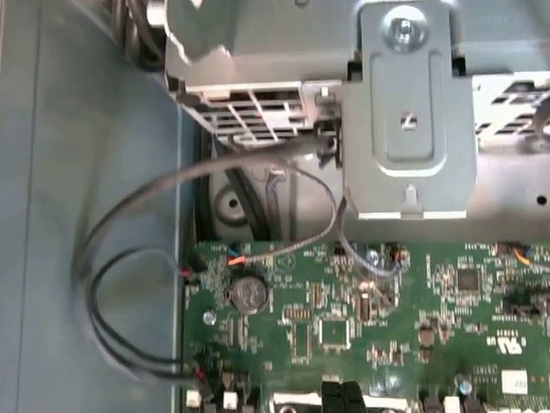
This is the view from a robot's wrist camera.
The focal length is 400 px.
At what distance from the camera does the metal bracket seen at column 415, row 114 appear?
14.7 centimeters.
whether point column 290, row 231 is farther from the viewer than point column 325, row 186
Yes or no?
Yes.
At what distance from the camera does point column 6, row 110 appear?
11.6 centimeters.
How far into the scene is point column 350, row 369, counting from the camera?
21.9 centimeters.
Could you estimate how far point column 503, row 179 is from the camera?
23.0 centimeters.
How far is point column 497, row 352 from me, looking through this camera?
20.9 centimeters.
